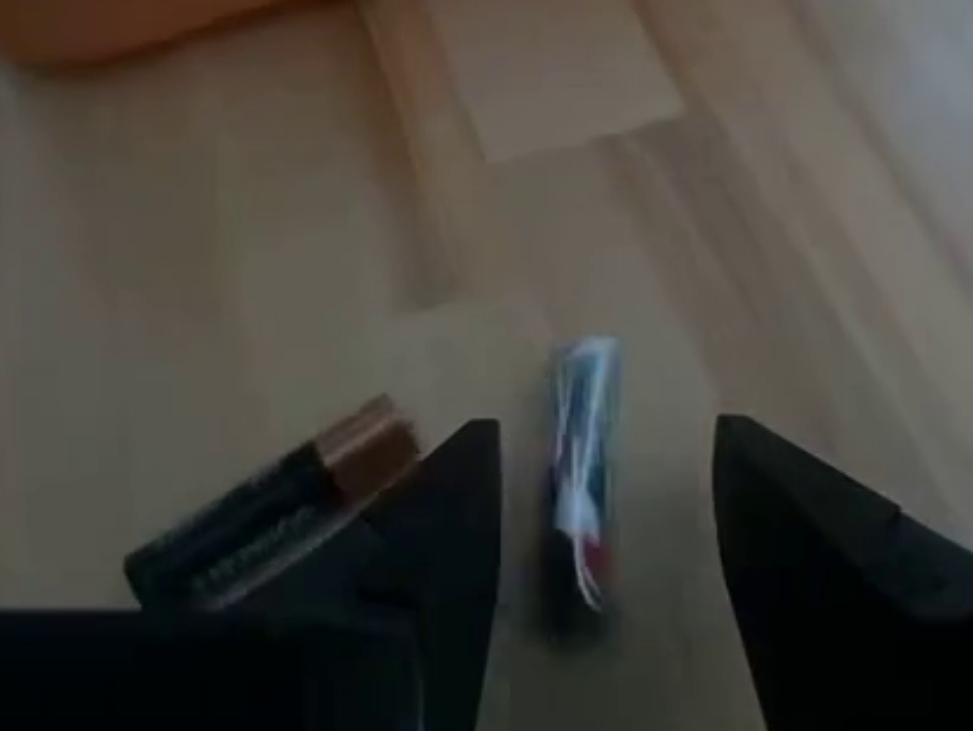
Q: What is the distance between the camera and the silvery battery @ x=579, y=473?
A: ~11.2 cm
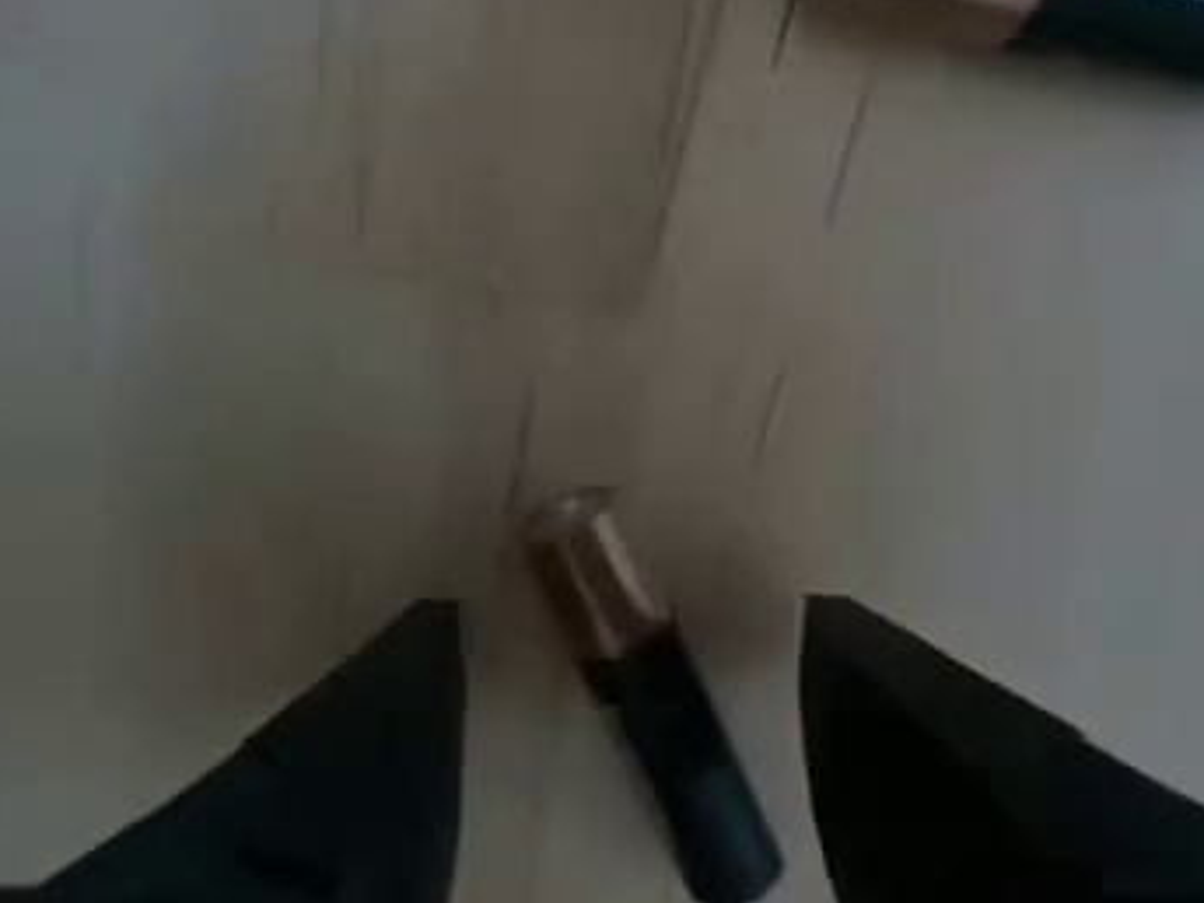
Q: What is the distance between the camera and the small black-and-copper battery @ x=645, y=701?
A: ~10.9 cm
